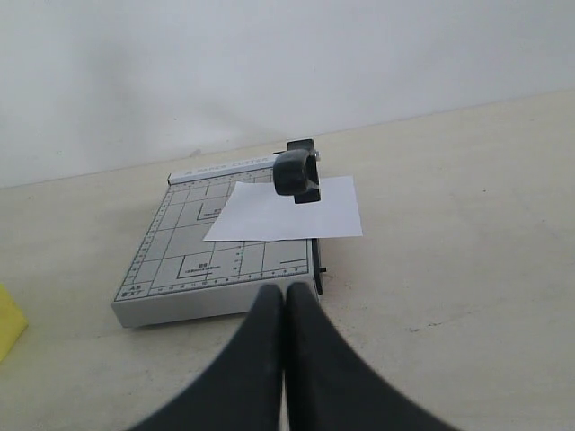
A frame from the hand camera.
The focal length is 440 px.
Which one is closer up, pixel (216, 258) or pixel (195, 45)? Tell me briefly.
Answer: From the camera's viewpoint, the closer of pixel (216, 258) and pixel (195, 45) is pixel (216, 258).
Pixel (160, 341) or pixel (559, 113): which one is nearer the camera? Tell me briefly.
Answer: Depth-wise, of pixel (160, 341) and pixel (559, 113), the nearer is pixel (160, 341).
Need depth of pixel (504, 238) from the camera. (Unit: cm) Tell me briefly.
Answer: Pixel (504, 238) is at a depth of 40.6 centimeters.
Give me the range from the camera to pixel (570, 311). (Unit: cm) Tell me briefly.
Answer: The distance from the camera to pixel (570, 311) is 32.7 centimeters.
